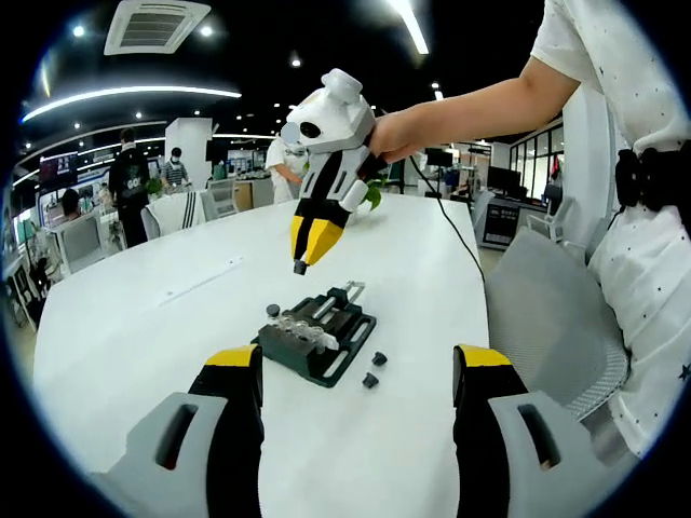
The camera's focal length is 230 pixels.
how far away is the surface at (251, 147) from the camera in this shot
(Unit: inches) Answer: About 221.5 inches.
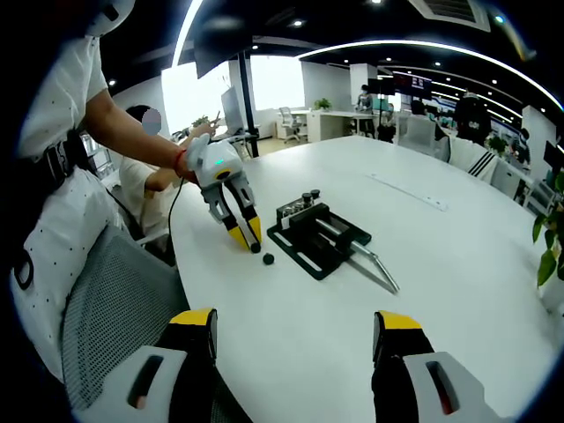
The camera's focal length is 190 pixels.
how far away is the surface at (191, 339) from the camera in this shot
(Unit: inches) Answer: About 3.7 inches.
